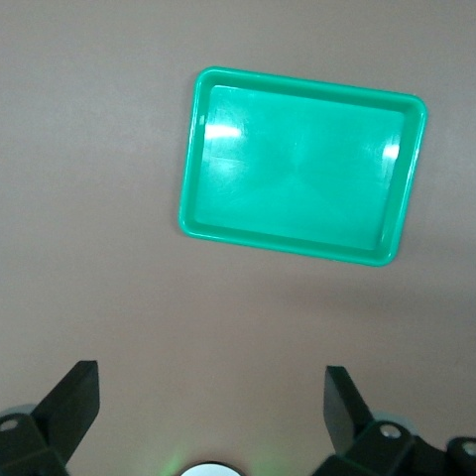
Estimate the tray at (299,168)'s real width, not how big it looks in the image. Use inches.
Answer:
13.2
